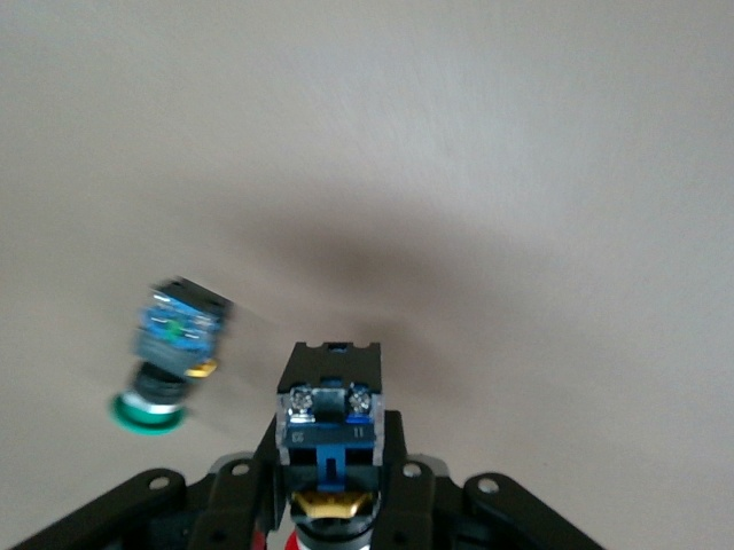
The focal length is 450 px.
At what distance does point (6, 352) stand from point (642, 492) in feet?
1.251

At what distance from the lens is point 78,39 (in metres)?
0.219

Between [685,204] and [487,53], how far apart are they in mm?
121

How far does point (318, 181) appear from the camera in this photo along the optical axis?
22.6cm

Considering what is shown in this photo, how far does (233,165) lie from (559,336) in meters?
0.192

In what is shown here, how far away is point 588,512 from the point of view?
25.7cm

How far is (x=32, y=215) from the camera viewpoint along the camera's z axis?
241 millimetres

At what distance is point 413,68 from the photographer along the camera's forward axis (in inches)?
8.29

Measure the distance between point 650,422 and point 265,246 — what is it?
231 millimetres

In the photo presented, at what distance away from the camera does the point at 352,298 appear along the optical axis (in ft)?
0.783

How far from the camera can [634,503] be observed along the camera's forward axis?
0.254m

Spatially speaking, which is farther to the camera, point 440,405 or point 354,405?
point 440,405

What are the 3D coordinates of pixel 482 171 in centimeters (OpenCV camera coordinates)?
(5.5, -5.2, 21.9)

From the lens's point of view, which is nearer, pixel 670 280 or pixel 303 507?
pixel 303 507

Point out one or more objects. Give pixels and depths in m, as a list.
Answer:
- red button (329, 430): 0.124 m

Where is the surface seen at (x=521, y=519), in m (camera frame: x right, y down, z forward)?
(0.033, 0.054, 0.097)

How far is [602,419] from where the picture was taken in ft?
0.799

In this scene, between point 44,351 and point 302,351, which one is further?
point 44,351
